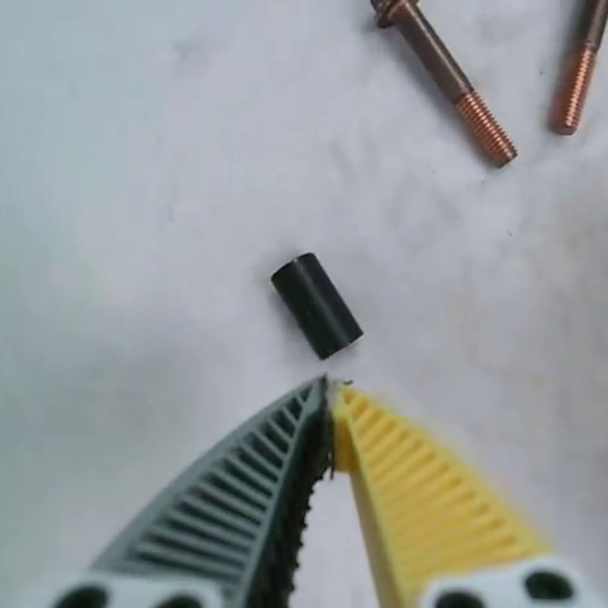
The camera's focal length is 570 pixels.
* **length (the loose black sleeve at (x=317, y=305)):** 3.5 centimetres
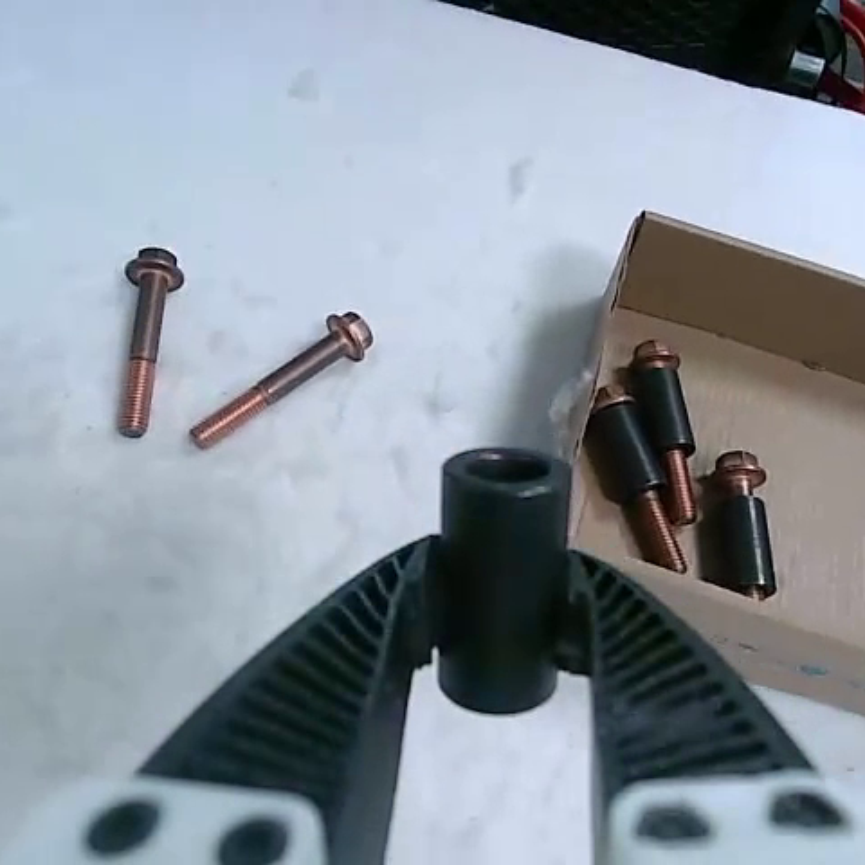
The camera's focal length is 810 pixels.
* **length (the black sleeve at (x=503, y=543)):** 4.3 centimetres
